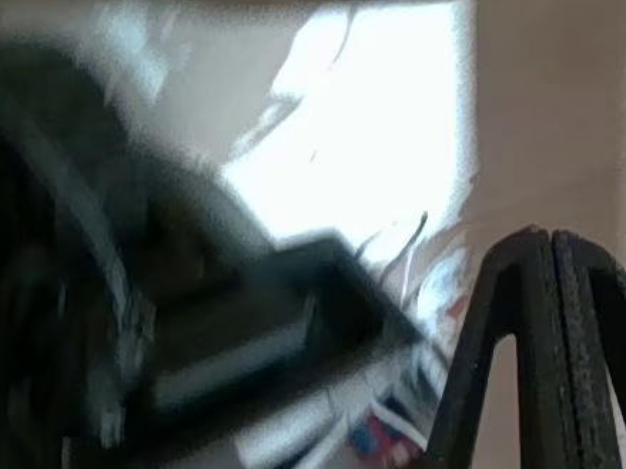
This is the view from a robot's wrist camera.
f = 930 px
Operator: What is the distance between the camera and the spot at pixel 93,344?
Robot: 13.2 inches.
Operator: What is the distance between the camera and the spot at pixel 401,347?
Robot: 18.8 inches.
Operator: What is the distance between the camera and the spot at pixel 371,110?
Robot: 34.6 inches.
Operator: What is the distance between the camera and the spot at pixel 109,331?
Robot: 13.2 inches.
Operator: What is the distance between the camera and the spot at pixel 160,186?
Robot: 18.8 inches.
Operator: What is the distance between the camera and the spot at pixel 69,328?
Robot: 13.5 inches.
